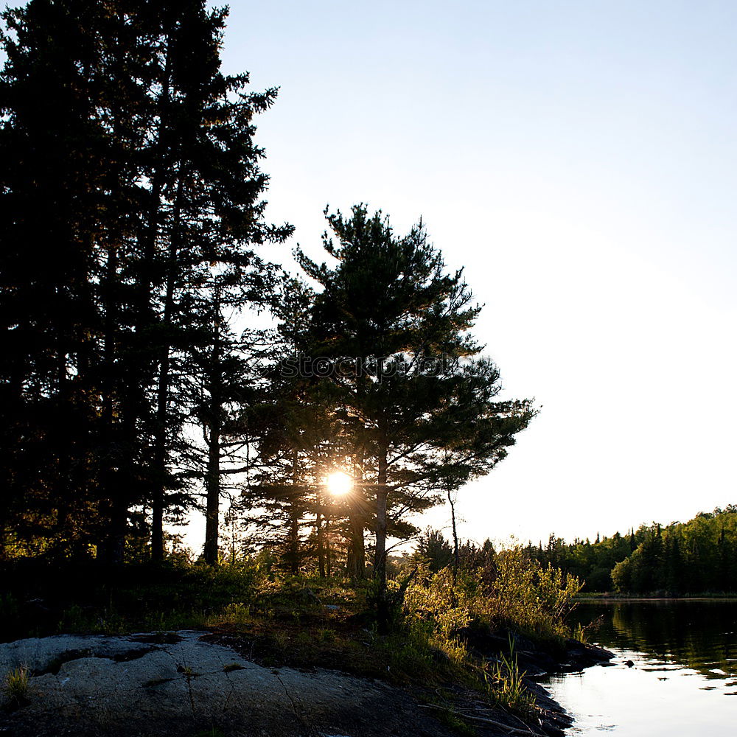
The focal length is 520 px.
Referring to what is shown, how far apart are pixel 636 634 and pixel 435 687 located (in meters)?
27.3

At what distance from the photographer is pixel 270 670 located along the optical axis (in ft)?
24.0

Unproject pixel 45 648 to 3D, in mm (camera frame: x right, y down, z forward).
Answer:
(-4261, 3698, 6852)

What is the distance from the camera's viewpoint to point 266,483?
2189 centimetres

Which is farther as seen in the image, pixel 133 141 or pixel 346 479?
pixel 346 479

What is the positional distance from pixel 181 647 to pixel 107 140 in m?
12.3

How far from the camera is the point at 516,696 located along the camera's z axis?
9.81 meters

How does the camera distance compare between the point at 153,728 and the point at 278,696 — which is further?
the point at 278,696

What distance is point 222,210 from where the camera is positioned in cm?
1681

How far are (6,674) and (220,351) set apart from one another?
11309mm

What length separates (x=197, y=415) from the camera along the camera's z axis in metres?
15.4

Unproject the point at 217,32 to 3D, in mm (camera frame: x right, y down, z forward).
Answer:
(-4887, -10856, 16766)

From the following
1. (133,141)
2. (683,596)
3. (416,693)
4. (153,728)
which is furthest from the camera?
(683,596)

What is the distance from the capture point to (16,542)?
43.1 feet

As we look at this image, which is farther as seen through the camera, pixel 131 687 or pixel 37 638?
pixel 37 638

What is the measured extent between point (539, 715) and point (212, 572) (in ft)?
29.5

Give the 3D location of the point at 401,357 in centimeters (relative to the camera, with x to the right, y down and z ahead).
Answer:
(119, -39, 1892)

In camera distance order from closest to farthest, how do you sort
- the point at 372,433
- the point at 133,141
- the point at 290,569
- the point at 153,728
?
1. the point at 153,728
2. the point at 133,141
3. the point at 372,433
4. the point at 290,569

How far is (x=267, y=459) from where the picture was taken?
823 inches

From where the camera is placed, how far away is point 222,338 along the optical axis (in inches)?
650

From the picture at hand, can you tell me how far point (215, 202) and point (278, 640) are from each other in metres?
13.3

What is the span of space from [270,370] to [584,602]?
76207mm

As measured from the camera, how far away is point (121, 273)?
1405 cm
